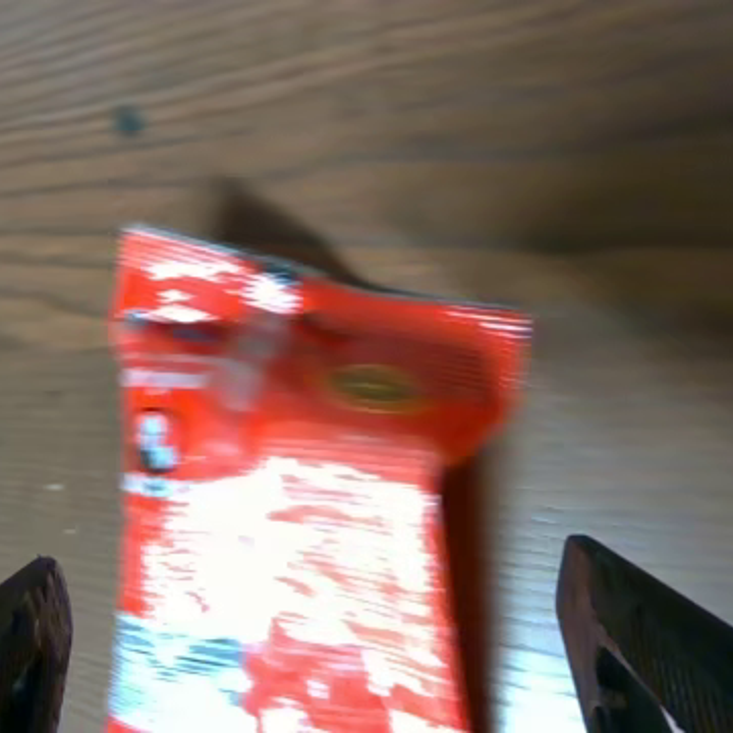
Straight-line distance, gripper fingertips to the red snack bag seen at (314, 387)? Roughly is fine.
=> 7 centimetres
